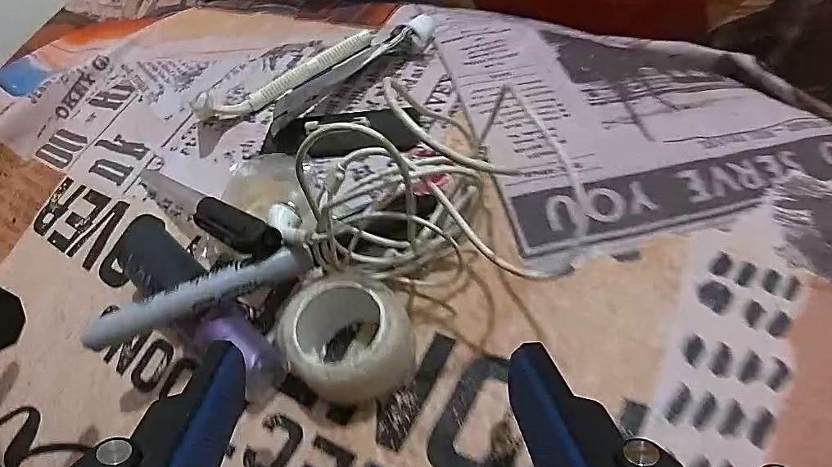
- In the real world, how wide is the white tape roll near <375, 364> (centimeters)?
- 3.7cm
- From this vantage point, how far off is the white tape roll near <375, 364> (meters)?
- 0.138m
